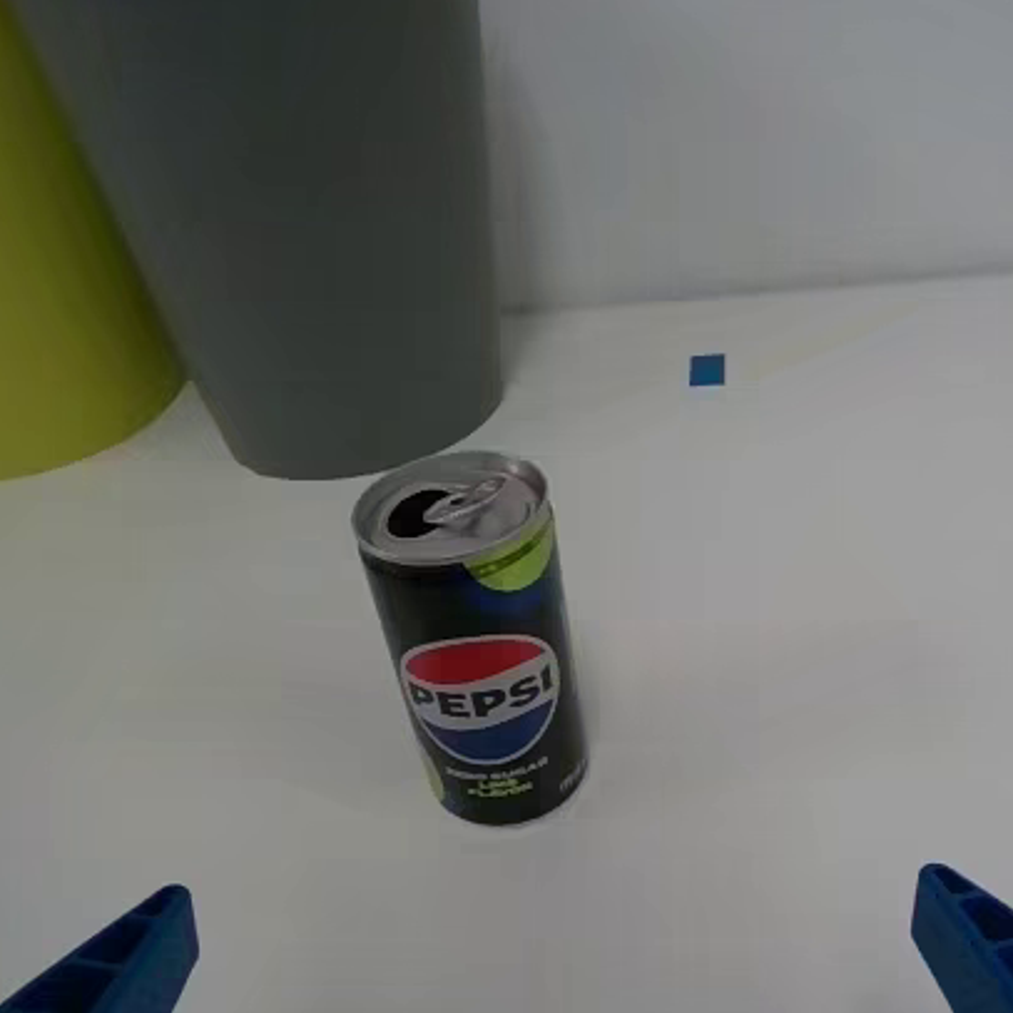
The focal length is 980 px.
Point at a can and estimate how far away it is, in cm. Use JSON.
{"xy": [474, 638], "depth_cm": 25.1}
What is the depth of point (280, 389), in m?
0.45
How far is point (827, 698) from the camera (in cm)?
32.4
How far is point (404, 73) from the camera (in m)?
0.38
